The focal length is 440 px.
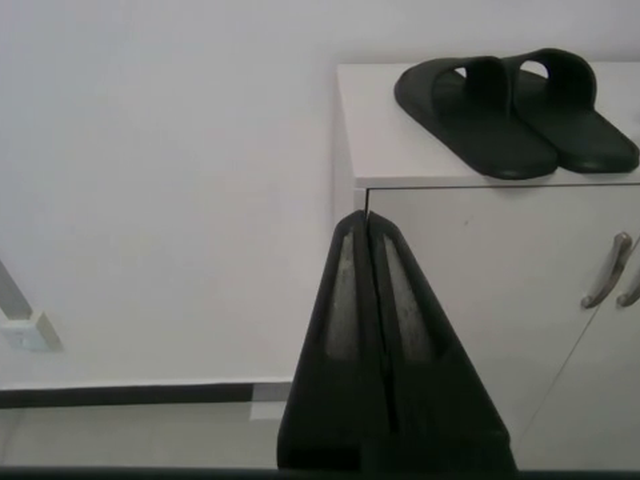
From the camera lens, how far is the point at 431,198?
0.28 meters

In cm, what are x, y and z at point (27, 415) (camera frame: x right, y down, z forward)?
(-53.9, 32.3, 79.3)

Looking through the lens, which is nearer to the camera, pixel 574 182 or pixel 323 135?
pixel 574 182

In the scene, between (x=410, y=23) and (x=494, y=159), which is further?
(x=410, y=23)

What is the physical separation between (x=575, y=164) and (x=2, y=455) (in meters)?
0.96

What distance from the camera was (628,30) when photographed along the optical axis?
464 mm

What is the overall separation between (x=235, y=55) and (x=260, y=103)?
56 millimetres

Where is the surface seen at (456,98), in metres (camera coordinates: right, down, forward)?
(0.107, -0.112, 0.340)

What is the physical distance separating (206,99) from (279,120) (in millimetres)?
83

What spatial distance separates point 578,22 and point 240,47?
1.187 ft

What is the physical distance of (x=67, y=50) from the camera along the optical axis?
1.461ft

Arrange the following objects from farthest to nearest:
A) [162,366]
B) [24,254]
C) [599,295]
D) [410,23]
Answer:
[162,366] → [24,254] → [410,23] → [599,295]

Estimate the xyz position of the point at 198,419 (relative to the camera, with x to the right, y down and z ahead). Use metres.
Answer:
(-0.226, 0.331, 0.792)

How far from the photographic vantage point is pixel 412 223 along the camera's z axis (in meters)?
0.29

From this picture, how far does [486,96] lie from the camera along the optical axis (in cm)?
33.8

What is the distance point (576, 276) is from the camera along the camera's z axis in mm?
339

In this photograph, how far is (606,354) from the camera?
16.10 inches

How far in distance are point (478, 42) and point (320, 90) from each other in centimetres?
17.7

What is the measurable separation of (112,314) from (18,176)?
24.4 centimetres

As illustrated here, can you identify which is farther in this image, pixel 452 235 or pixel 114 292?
pixel 114 292

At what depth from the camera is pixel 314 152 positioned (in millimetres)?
521

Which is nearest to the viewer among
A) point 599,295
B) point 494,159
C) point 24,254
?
point 494,159

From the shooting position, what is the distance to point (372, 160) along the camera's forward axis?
28.5cm
